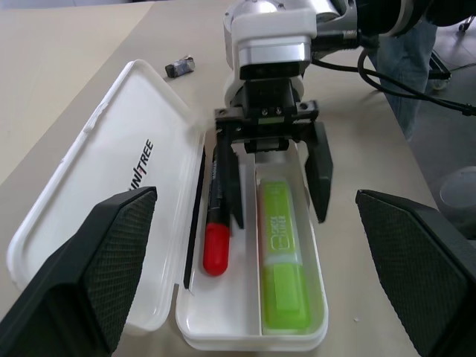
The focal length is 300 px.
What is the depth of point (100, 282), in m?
0.062
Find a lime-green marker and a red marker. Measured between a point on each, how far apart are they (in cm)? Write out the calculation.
Lime-green marker: pixel (285, 300), depth ≈ 17.0 cm
Red marker: pixel (217, 230), depth ≈ 20.0 cm
Offset in the image plane ≈ 5.4 cm
Depth offset = 20.0 - 17.0 = 3.0 cm
Straight-line distance = sqrt(offset in the image plane^2 + depth offset^2) = sqrt(5.4^2 + 3.0^2) = 6.2 cm
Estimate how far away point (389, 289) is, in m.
0.081
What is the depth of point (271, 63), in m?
0.162
